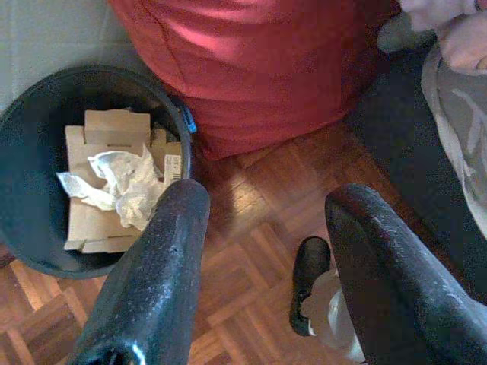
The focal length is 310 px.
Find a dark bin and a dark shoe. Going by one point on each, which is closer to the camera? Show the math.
Dark bin: at (46, 182), depth ≈ 51.9 cm
Dark shoe: at (309, 271), depth ≈ 61.7 cm
Depths: 51.9 < 61.7
Closer: dark bin
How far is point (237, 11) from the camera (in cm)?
31.6
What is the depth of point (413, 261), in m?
0.06
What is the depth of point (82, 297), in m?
0.69
